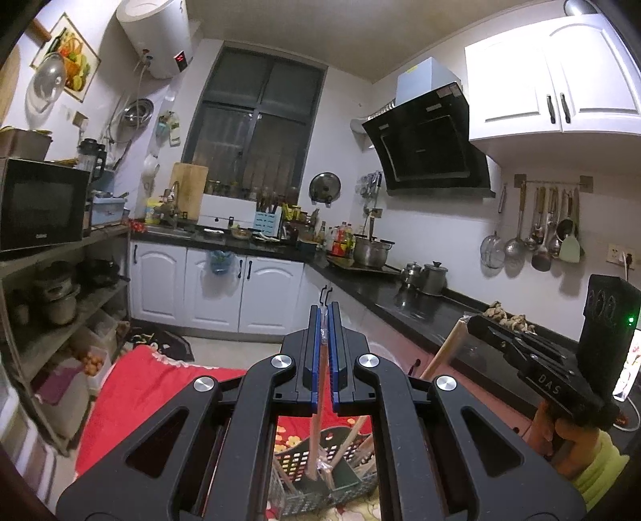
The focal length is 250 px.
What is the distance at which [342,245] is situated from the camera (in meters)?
1.939

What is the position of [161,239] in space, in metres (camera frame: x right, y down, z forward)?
(-1.033, -0.102, 1.367)

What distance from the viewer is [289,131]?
2.166m

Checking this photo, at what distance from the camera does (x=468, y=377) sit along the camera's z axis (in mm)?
480

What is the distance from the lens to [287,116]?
213.3 centimetres

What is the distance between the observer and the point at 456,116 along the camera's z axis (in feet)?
2.960

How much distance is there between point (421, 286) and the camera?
1.228m

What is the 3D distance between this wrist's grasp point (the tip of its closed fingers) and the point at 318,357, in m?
0.048

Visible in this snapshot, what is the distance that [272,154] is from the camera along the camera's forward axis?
216.1 centimetres

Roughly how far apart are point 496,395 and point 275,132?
8.026 feet

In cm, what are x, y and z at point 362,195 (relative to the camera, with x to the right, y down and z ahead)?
(38.3, -53.8, 217.5)

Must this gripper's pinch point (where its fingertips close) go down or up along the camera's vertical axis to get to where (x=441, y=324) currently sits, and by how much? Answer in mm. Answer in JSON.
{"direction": "down", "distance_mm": 208}

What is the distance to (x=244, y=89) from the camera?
1.954 meters

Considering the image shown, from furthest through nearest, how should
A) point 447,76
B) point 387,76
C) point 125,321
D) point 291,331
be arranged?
1. point 387,76
2. point 291,331
3. point 125,321
4. point 447,76

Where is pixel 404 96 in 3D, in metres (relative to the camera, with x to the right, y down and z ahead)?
(0.521, -0.984, 1.239)

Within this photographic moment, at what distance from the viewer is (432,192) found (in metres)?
1.406

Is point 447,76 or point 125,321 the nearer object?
point 447,76

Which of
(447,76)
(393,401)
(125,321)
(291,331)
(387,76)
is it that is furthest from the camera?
(387,76)

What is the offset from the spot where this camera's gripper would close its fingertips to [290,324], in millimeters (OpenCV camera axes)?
(-222, 490, 1676)

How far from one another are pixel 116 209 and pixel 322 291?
135.5 centimetres

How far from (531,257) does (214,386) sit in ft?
3.905

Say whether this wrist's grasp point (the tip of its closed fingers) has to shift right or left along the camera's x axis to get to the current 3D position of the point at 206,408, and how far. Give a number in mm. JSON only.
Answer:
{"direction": "left", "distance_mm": 33}

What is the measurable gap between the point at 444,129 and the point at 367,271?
88.6 centimetres

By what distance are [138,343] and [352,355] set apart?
1.725m

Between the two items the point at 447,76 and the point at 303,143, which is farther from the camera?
the point at 303,143

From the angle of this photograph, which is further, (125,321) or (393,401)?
(125,321)

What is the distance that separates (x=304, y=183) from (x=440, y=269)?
146.6 cm
